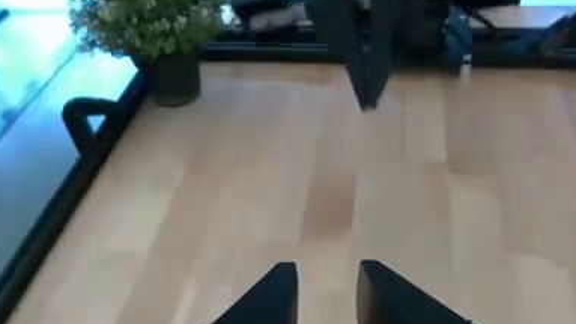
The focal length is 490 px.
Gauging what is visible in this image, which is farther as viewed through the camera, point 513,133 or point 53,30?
point 53,30

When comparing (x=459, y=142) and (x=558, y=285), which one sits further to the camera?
(x=459, y=142)

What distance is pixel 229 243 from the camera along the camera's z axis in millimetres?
457

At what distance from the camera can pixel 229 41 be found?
707mm

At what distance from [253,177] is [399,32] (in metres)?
0.241

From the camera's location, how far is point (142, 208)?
49.7cm

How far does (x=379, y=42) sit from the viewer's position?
12.40 inches

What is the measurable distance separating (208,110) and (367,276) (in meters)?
0.537

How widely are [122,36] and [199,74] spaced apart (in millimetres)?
127

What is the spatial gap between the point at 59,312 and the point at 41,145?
171.3cm

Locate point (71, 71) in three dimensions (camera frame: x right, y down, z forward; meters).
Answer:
(-1.027, -0.424, 2.321)

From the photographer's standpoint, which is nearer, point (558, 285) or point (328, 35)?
point (328, 35)

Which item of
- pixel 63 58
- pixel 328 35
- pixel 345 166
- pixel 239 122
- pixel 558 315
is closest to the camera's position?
pixel 328 35

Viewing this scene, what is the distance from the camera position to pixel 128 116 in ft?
1.992

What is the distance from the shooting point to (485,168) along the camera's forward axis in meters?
0.505

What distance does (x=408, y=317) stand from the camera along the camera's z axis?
74 millimetres

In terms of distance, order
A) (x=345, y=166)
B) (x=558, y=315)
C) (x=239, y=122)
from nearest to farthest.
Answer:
1. (x=558, y=315)
2. (x=345, y=166)
3. (x=239, y=122)

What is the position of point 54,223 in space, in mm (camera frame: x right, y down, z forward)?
(-233, 62, 478)

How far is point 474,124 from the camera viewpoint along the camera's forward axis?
21.92 inches

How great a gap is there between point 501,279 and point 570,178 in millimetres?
152

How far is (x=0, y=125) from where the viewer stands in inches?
80.37

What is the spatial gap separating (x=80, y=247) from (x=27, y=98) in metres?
2.003

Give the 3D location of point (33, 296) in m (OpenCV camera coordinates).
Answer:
(-0.230, 0.121, 0.427)
